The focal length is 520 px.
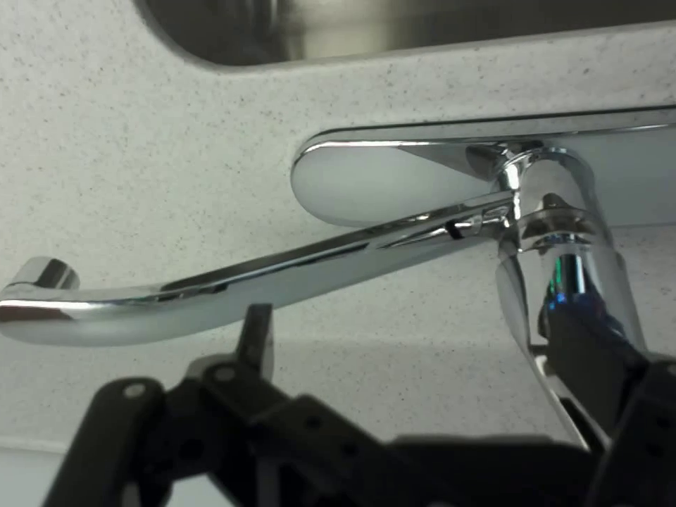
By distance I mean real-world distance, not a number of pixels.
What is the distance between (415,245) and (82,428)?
150 millimetres

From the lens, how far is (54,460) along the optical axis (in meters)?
0.35

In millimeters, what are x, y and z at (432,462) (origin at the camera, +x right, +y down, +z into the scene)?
(16, 36, 90)

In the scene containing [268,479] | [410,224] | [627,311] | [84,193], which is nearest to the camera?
[268,479]

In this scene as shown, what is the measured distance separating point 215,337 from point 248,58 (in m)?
0.22

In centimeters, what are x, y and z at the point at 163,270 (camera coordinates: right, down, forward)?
(-12.6, 1.2, 36.4)

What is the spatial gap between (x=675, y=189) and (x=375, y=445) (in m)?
0.24

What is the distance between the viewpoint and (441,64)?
24.2 cm

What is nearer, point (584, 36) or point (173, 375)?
point (584, 36)

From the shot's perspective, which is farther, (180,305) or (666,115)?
(666,115)

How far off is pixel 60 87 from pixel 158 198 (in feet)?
0.27

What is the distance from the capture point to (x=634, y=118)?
0.795 feet

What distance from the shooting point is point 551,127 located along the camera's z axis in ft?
0.82

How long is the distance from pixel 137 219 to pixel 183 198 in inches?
1.64

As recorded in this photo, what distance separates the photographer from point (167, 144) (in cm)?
29.3

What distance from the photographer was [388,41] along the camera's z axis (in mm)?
248

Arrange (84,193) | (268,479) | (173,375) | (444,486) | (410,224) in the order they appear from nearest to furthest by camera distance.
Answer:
(444,486) < (268,479) < (410,224) < (84,193) < (173,375)

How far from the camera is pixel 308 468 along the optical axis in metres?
0.08

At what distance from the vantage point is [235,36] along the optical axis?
260 mm

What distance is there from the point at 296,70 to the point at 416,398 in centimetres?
21.9

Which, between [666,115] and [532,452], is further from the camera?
[666,115]

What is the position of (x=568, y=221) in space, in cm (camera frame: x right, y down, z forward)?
(9.2, -1.3, 21.2)

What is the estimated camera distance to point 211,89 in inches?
10.48
